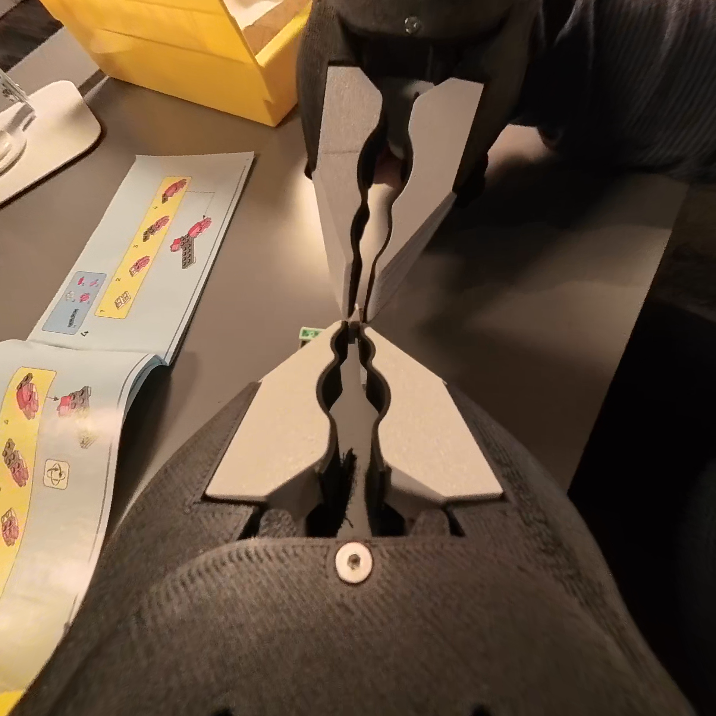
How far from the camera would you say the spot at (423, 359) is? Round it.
About 18 centimeters.
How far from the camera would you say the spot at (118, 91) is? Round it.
About 34 centimeters.
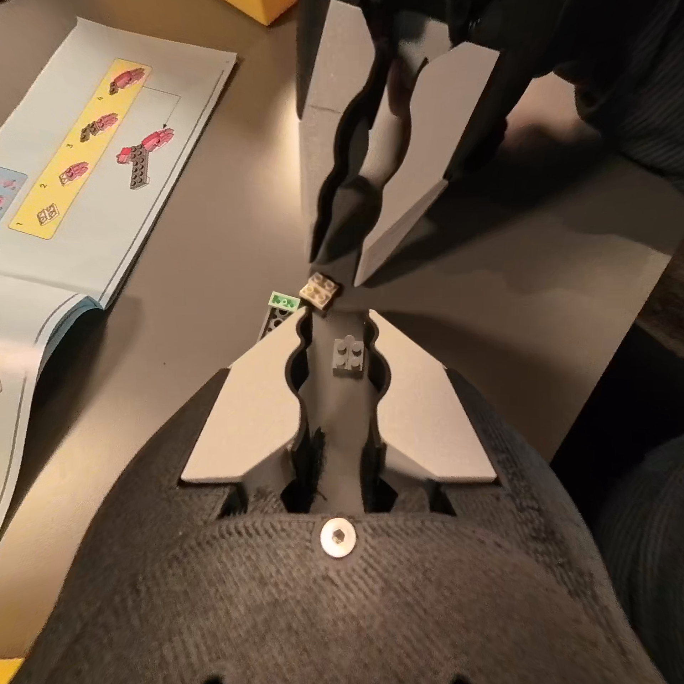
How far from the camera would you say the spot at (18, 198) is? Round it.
About 18 centimeters.
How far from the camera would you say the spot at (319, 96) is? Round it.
About 12 centimeters.
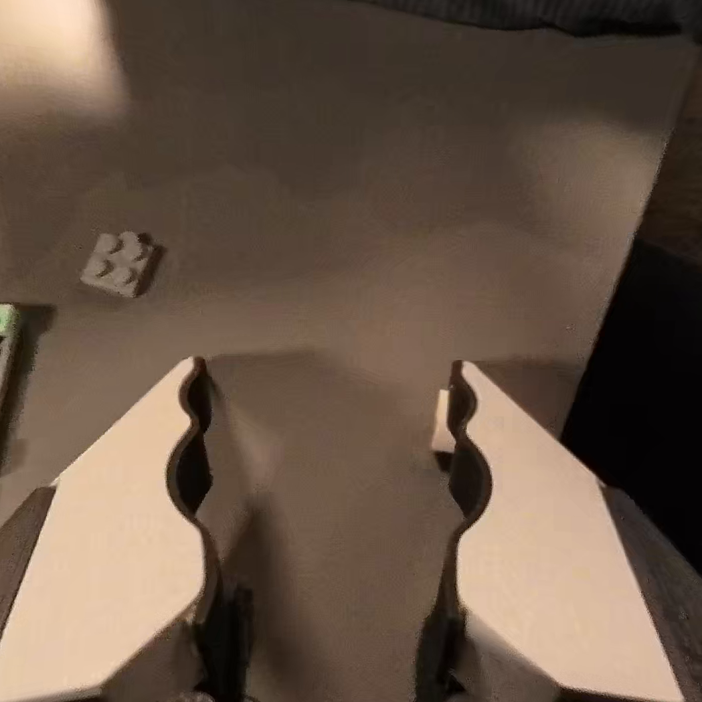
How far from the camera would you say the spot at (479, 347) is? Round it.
About 16 centimeters.
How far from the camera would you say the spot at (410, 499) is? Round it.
About 14 centimeters.
